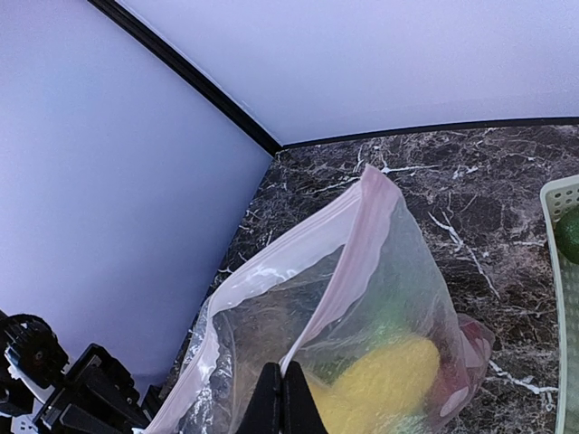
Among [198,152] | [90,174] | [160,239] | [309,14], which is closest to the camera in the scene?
[309,14]

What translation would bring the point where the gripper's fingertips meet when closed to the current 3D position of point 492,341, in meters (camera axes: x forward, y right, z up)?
(0.186, 0.243, -0.090)

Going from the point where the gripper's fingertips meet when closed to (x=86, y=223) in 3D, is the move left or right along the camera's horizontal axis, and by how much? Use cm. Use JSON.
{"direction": "left", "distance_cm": 40.6}

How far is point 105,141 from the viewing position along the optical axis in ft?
1.900

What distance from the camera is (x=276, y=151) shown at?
860 mm

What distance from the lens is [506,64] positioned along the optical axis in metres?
0.332

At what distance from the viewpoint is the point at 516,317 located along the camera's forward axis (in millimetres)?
273

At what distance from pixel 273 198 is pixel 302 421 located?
0.660 meters

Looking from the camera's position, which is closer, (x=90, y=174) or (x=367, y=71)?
(x=367, y=71)

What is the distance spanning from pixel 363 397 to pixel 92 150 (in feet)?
2.130

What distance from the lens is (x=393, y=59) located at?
43.9 centimetres

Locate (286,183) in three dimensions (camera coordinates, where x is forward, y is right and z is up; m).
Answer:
(0.709, 0.012, 0.077)

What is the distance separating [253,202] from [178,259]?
9.05 inches

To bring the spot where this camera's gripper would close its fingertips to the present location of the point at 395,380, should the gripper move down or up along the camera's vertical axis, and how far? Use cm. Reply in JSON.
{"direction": "down", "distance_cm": 5.4}

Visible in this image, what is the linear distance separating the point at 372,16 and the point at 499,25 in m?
0.190

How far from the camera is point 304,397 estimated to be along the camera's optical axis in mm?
71

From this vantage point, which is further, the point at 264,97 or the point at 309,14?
the point at 264,97

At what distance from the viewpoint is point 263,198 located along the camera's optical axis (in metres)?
0.744

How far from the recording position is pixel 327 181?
619 mm

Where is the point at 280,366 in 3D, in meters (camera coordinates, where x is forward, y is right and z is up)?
(0.088, 0.000, -0.046)

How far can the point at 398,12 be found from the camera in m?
0.357

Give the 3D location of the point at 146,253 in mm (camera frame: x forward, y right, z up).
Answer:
(649, -303, -81)

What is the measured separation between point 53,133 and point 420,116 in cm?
72.8

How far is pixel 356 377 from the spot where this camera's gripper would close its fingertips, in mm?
95

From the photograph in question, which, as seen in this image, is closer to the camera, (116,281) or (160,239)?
(116,281)

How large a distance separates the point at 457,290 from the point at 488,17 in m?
0.367

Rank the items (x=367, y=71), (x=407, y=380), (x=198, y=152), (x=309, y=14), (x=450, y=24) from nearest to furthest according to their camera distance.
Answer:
(x=407, y=380), (x=450, y=24), (x=309, y=14), (x=367, y=71), (x=198, y=152)
